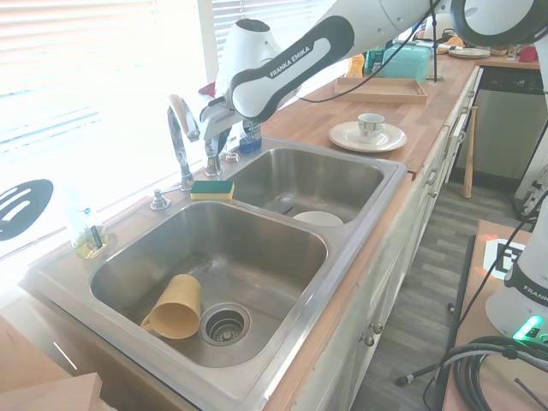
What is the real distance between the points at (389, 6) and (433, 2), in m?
0.062
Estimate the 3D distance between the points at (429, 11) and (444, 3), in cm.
2.1
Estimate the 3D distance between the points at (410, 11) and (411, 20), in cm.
1.7
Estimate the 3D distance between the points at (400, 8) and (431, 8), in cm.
4.7
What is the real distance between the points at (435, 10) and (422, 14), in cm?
1.8
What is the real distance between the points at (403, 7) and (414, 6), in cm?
1.5
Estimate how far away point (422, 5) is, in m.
0.489
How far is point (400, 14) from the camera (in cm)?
50.0
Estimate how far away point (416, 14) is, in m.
0.501
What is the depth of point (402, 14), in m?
0.500
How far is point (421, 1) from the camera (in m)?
0.483
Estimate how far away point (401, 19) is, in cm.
50.7
